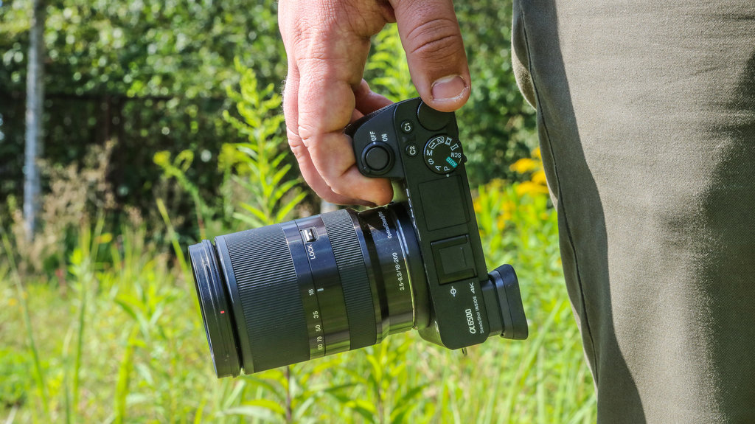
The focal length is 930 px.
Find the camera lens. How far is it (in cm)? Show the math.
Location: (309, 287)
Endpoints: (202, 313), (419, 260)
Size in the image = √((419 − 202)² + (313 − 260)²) = 223 px
Real size ≈ 10.3 cm
Depth = focal length × real size / size in the image = 930 × 10.3 / 223 = 43.0 cm
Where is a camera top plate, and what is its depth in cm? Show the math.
Location: (431, 209)
Endpoints: (397, 102), (476, 343)
Size in the image = √((476 − 397)² + (343 − 102)²) = 254 px
Real size ≈ 11.7 cm
Depth = focal length × real size / size in the image = 930 × 11.7 / 254 = 42.8 cm
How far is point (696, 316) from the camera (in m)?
0.344
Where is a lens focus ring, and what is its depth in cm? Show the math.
Location: (352, 277)
Endpoints: (337, 210), (367, 345)
Size in the image = √((367 − 337)² + (345 − 210)²) = 138 px
Real size ≈ 6.4 cm
Depth = focal length × real size / size in the image = 930 × 6.4 / 138 = 43.1 cm
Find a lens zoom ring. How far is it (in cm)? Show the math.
Location: (270, 297)
Endpoints: (254, 229), (283, 363)
Size in the image = √((283 − 254)² + (363 − 229)²) = 137 px
Real size ≈ 6.2 cm
Depth = focal length × real size / size in the image = 930 × 6.2 / 137 = 42.1 cm
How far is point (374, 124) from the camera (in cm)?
43.0
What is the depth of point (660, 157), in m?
0.346
